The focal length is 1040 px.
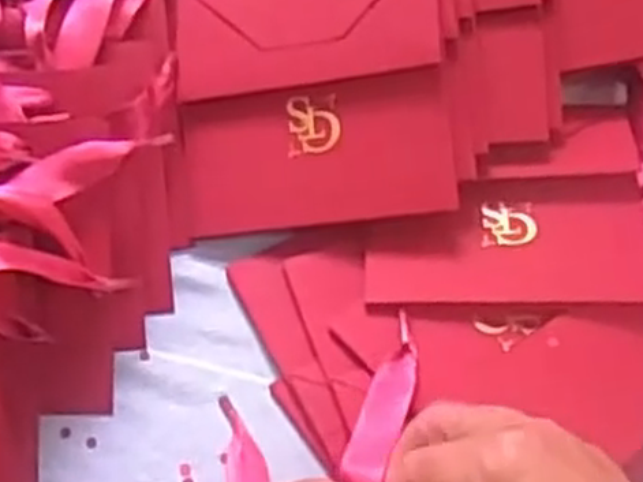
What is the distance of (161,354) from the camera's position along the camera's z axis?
515 mm

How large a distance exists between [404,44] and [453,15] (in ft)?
0.105

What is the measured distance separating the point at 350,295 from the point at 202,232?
0.089 metres

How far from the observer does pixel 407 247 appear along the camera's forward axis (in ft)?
1.720

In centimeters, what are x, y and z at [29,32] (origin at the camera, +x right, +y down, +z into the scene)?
(-14.9, -10.6, 53.5)

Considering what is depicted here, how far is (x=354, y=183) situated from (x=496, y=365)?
0.383 ft

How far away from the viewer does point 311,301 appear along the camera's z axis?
1.694ft

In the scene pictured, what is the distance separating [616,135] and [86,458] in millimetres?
319

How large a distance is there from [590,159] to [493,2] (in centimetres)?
9.6

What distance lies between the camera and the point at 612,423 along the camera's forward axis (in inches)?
18.92

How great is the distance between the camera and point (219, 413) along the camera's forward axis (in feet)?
1.631

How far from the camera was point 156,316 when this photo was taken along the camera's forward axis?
52.4cm

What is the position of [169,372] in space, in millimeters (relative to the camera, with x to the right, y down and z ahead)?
(-75, 65, 510)

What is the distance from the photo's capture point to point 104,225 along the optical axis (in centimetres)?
49.9

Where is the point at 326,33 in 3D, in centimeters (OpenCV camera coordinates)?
(0.3, -10.7, 53.8)

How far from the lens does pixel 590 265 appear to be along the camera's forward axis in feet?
1.681

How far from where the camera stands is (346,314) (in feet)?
1.662
